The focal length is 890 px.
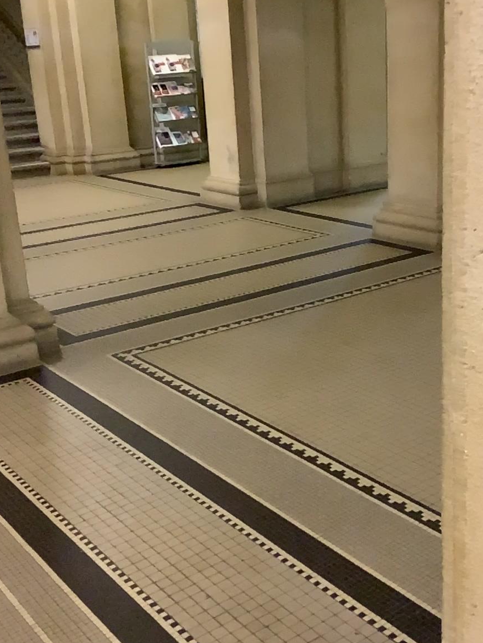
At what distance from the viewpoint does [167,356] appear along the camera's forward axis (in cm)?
461

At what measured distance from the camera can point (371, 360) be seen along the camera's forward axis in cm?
433

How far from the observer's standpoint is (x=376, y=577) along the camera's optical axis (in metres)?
2.64

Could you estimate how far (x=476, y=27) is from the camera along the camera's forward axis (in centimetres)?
91

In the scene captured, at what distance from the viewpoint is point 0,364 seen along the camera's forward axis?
452cm

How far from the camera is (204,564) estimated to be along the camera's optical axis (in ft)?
9.16

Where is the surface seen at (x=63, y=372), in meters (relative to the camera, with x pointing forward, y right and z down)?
(4.50, -0.89, 0.26)

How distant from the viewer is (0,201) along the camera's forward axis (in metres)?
4.55

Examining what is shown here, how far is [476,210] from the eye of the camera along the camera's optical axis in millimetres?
967

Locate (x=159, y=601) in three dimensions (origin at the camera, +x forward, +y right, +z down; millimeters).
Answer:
(2615, -240, 821)

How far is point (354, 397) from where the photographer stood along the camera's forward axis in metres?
3.92

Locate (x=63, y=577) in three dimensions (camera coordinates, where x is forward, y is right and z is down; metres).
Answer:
(2.77, -0.55, 0.79)
